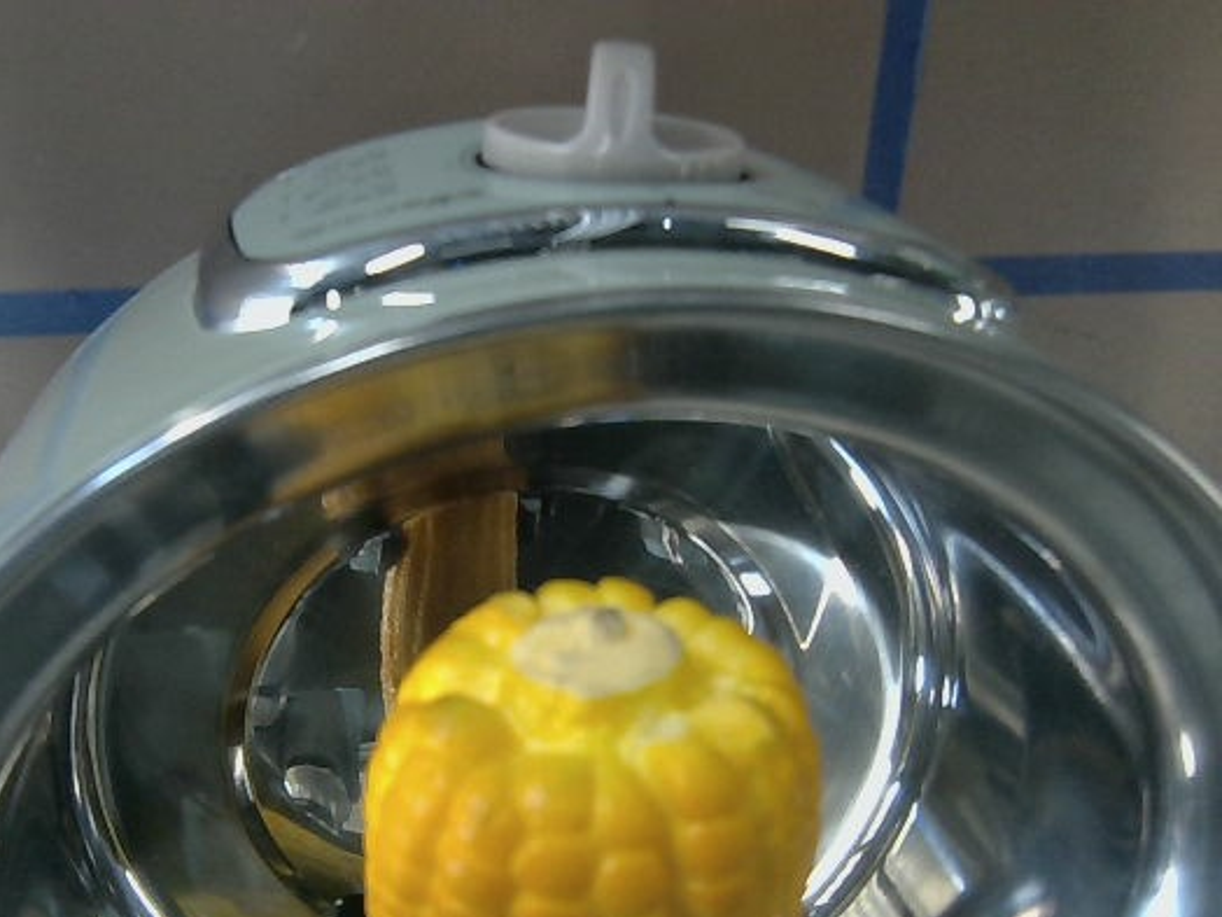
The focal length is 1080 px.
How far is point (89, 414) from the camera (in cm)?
13.7
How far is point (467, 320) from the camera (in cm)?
12.2
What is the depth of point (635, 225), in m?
0.132
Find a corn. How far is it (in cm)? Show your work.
Position in the image: (593, 782)
Edge pixels: (367, 849), (812, 849)
Span in the image = 812 - 367 = 445 px
Real span: about 5.1 cm
Depth = focal length * real span / span in the image = 1080 * 5.1 / 445 = 12.4 cm
